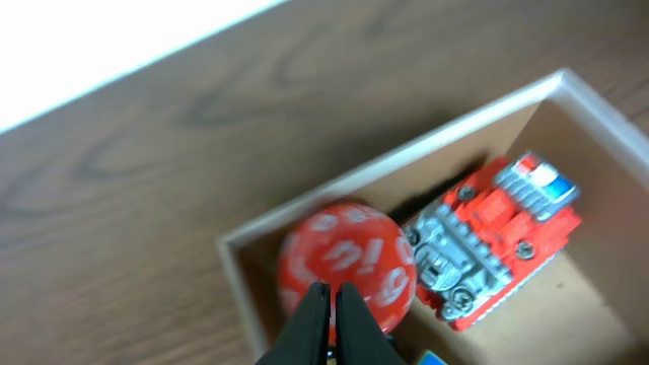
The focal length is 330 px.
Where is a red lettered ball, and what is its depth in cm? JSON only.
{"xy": [348, 246], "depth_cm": 13.3}
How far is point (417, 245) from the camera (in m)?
0.177
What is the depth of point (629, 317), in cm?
19.0
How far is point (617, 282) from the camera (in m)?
0.185
